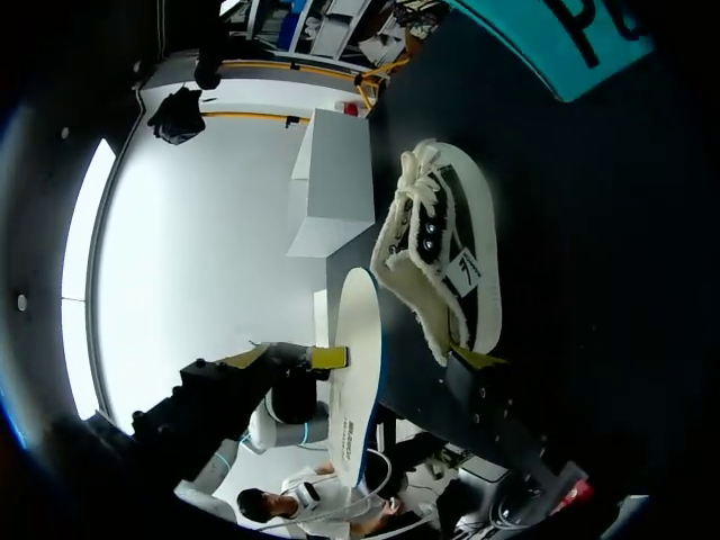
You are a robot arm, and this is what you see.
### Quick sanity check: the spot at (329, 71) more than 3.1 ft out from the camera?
yes

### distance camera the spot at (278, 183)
5.4 ft

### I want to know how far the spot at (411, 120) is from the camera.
1.2 ft

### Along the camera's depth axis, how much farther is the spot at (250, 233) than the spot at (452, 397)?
4.2 ft

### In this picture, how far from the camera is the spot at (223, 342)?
4.5 ft

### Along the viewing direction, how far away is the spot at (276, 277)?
5.2 ft

